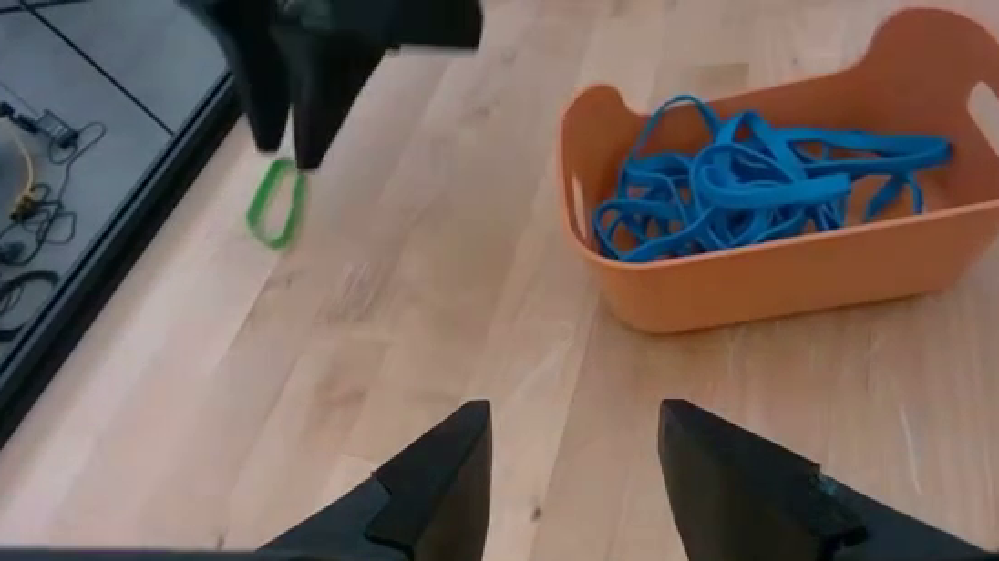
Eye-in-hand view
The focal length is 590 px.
<question>How far past the fingertips, in the pointing direction, is the orange basket at pixel (899,255)?</question>
<answer>About 8.8 cm</answer>
<question>Which direction and how far sideways to align the fingertips with the orange basket at pixel (899,255)?</question>
<answer>Right by 11.0 cm</answer>
